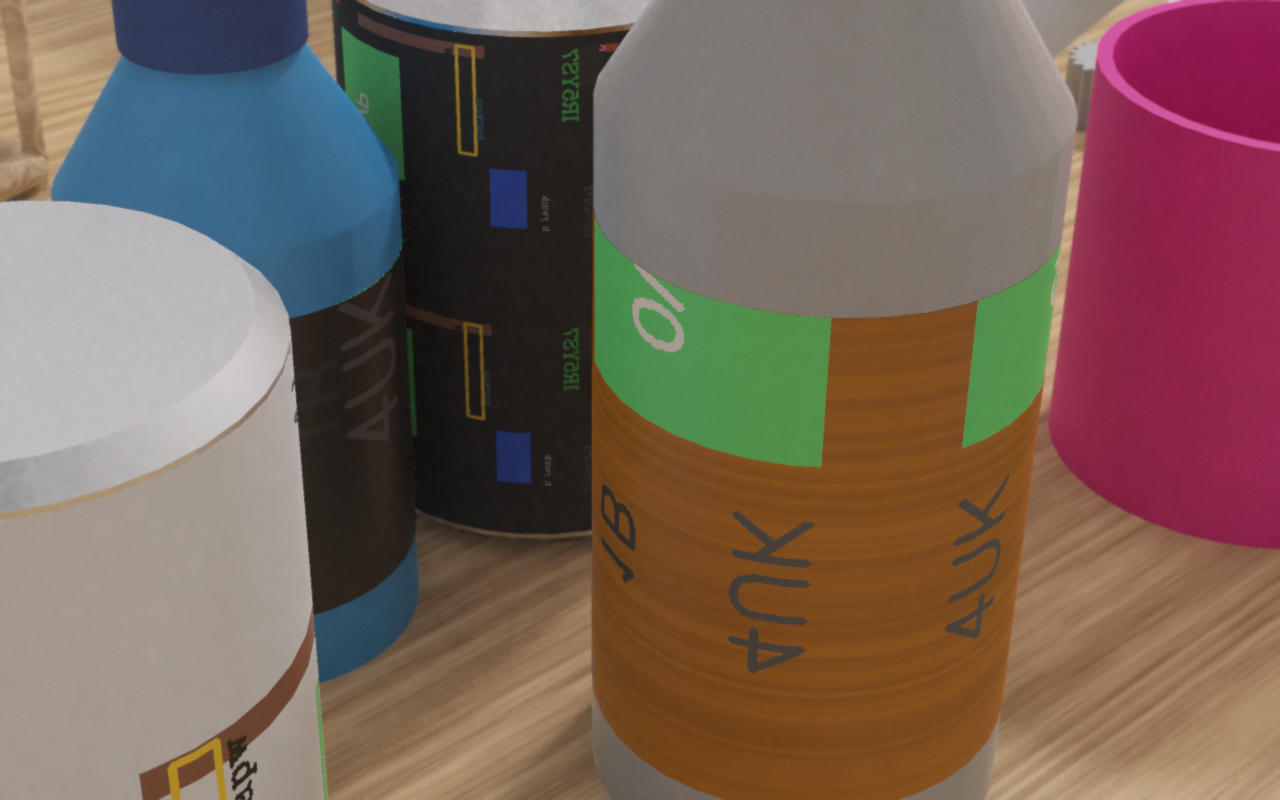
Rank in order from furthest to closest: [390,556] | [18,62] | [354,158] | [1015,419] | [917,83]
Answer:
1. [18,62]
2. [390,556]
3. [354,158]
4. [1015,419]
5. [917,83]

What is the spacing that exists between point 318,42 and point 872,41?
0.376m

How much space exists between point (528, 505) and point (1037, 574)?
97 mm

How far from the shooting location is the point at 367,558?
1.227ft

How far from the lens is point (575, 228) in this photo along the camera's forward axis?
0.377 meters

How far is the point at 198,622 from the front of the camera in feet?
0.849

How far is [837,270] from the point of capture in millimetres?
282

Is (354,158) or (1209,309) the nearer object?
(354,158)

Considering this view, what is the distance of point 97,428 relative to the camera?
24.4cm

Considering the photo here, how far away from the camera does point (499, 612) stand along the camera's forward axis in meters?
0.398

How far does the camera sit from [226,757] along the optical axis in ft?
0.891

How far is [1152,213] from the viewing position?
39.8 centimetres

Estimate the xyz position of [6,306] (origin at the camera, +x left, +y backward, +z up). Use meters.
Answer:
(0.078, -0.268, 0.012)

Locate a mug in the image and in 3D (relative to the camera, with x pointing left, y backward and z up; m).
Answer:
(1179, 275), at (-0.099, -0.398, 0.023)

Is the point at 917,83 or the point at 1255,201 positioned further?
the point at 1255,201

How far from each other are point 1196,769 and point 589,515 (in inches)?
4.71

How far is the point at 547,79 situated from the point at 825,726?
0.386 ft

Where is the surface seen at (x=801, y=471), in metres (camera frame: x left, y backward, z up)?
(-0.022, -0.299, -0.010)
